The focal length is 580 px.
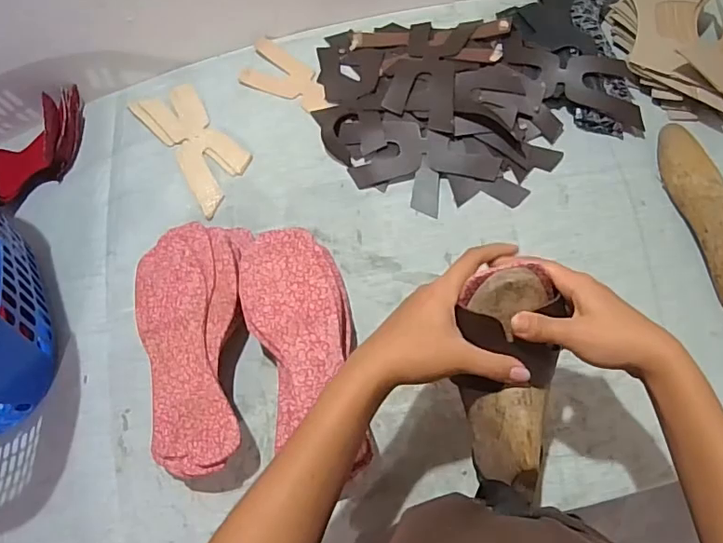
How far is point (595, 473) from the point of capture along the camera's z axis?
517mm

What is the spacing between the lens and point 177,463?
52.7 centimetres

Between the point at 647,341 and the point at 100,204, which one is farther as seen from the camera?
the point at 100,204

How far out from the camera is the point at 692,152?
60.2 cm

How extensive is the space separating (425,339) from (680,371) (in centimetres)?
17.9

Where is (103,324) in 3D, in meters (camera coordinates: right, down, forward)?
(-0.320, 0.054, 0.655)

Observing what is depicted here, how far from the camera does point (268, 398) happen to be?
598 mm

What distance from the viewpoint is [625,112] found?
64.4cm

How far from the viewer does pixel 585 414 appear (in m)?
0.544

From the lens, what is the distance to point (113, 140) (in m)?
0.757

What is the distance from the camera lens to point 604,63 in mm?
653

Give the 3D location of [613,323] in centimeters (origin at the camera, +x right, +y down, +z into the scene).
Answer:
(17.2, 3.3, 36.6)

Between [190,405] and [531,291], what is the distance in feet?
1.128

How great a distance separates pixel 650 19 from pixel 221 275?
62.7 cm

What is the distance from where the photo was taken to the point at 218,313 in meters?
0.581

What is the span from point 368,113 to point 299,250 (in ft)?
0.712

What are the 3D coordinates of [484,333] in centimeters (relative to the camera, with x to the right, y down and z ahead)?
(9.0, 4.5, 41.3)

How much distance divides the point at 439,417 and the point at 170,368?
11.03 inches

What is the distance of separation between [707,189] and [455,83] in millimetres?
320
